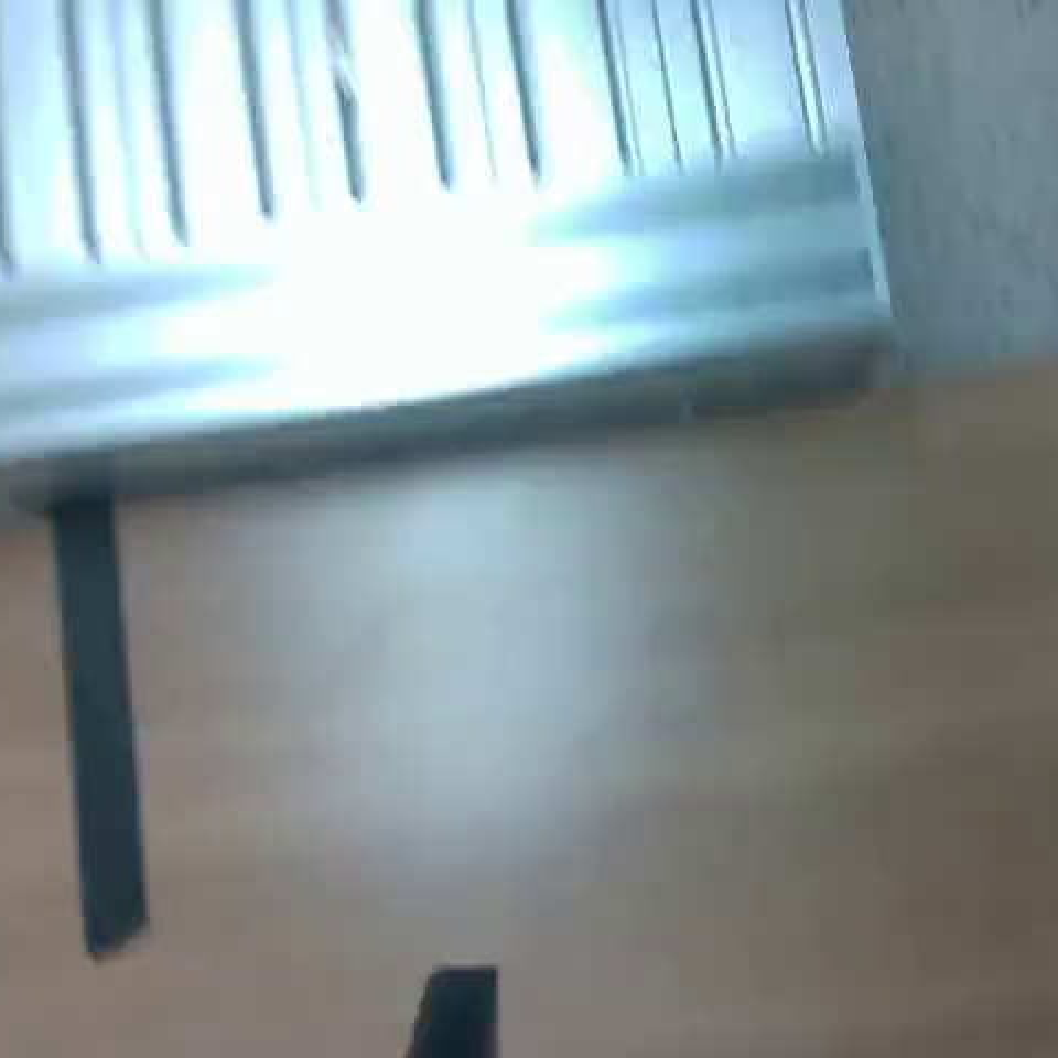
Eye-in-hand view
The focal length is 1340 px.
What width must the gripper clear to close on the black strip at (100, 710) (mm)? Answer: 22 mm.
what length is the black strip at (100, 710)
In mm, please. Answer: 160 mm.
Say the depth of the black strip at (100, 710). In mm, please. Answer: 487 mm.
